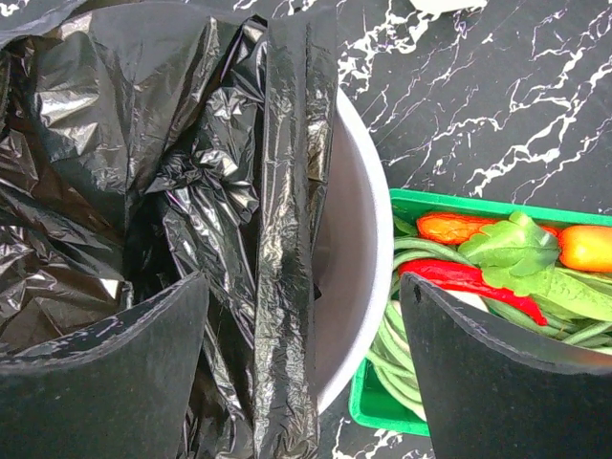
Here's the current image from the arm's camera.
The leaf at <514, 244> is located 0.315 m from the end effector's fingertips.
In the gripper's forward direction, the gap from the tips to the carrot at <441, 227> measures 0.178 m.
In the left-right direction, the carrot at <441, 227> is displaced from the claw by 0.141 m to the right.
